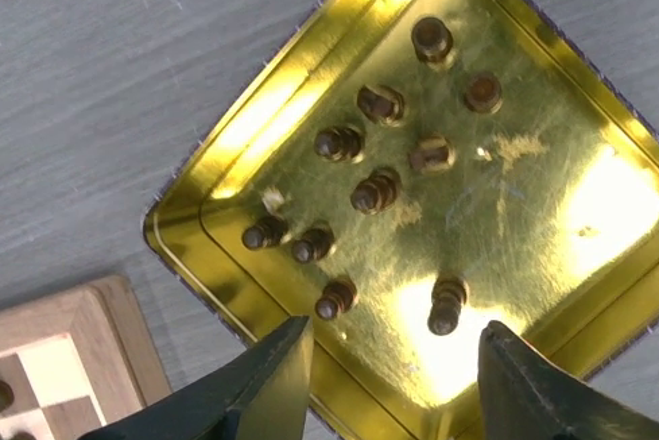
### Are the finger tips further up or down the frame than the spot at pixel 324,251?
down

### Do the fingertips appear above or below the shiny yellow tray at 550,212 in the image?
below

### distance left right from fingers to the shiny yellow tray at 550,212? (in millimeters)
right by 69 mm

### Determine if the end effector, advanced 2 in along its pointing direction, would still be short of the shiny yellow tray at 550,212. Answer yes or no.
yes

